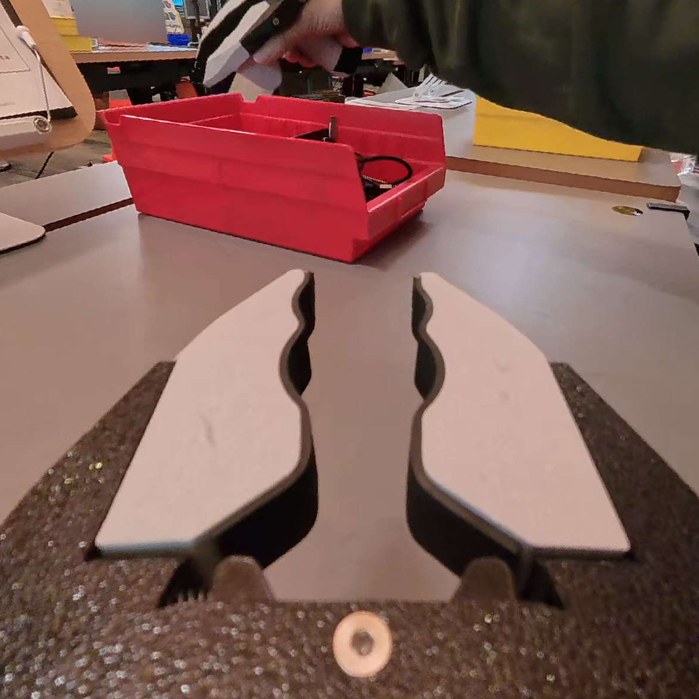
I'd like the distance from the camera to the red bin near (x=266, y=179).
A. 21.2 centimeters B. 40.6 centimeters C. 77.8 centimeters
B. 40.6 centimeters
Along the camera's depth axis, how much farther is the yellow bin near (x=554, y=137) than the green sleeve near (x=628, y=19)?
A. 43.4 centimeters B. 21.9 centimeters C. 86.0 centimeters D. 11.1 centimeters
A. 43.4 centimeters
If you stretched a string from the grey table near (x=567, y=278) straight to the red bin near (x=266, y=179), how long would it be?
A. 27.7 centimeters B. 14.9 centimeters C. 51.4 centimeters
A. 27.7 centimeters
What depth would a depth sensor at the camera report for the grey table near (x=567, y=278)?
A. 83.6 centimeters B. 19.9 centimeters C. 40.7 centimeters
C. 40.7 centimeters
Is the point at (x=374, y=457) nearer the camera than the point at (x=597, y=332) is?
A. No B. Yes
B. Yes
